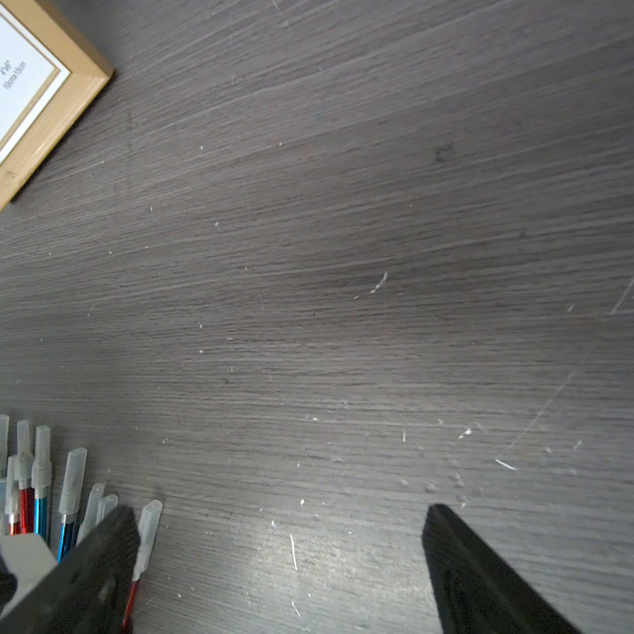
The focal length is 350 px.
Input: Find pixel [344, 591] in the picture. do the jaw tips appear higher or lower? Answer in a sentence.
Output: The jaw tips are higher in the picture.
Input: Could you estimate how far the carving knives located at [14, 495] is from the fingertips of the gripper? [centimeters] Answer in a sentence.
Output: The gap between the jaw tips and the carving knives located at [14, 495] is about 27.6 centimeters.
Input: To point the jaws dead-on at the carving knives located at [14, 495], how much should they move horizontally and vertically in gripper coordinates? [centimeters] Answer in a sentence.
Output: Aligning the claw with the carving knives located at [14, 495] in the tool frame takes 20.7 centimeters to the left and 14.0 centimeters down.
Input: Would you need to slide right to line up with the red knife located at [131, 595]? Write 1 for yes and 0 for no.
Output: 0
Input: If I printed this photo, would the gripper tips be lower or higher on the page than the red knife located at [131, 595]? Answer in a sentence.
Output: The gripper tips are higher in the photo.
